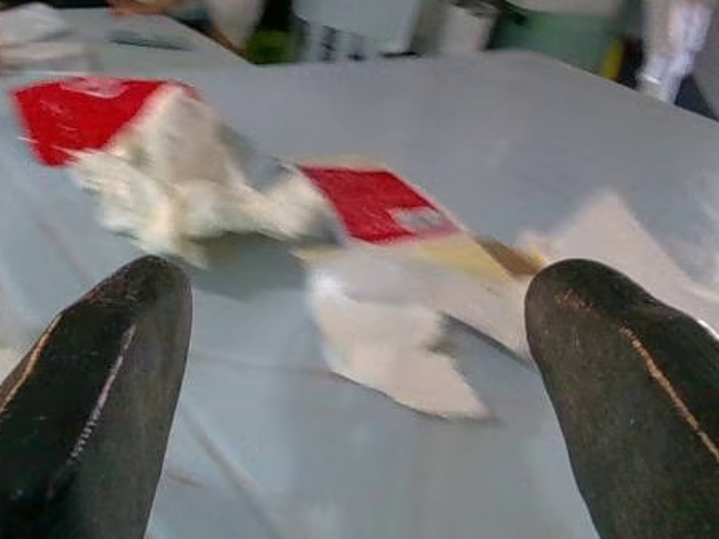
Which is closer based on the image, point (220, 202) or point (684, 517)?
point (684, 517)

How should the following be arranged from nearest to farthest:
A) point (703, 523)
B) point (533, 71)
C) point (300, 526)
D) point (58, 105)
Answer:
point (703, 523) → point (300, 526) → point (58, 105) → point (533, 71)

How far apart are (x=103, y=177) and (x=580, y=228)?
26.8cm

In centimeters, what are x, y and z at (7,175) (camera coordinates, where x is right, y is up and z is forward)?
(-20.2, 5.4, 35.6)

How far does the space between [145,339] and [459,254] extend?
31.0 cm

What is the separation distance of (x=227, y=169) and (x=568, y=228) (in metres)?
0.212

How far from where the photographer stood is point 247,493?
0.222 meters

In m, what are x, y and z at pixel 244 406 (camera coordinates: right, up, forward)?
(-0.045, -0.054, 0.255)

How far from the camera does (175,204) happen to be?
294 mm

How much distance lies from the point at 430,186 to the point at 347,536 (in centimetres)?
29.3

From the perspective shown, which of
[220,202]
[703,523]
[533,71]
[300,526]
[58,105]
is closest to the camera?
[703,523]

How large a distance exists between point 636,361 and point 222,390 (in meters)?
0.206

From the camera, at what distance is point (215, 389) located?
0.259 metres

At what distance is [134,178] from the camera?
321 millimetres

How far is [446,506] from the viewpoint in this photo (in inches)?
9.22

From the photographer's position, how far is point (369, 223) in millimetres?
372

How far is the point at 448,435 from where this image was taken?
0.868 ft

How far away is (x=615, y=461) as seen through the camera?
8.0 cm

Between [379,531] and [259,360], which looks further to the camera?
[259,360]

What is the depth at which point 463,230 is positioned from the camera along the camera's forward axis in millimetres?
397

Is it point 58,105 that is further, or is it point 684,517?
point 58,105

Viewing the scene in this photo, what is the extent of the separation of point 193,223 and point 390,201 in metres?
0.147

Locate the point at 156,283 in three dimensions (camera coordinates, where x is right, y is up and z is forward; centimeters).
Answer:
(-2.7, -0.2, 8.6)
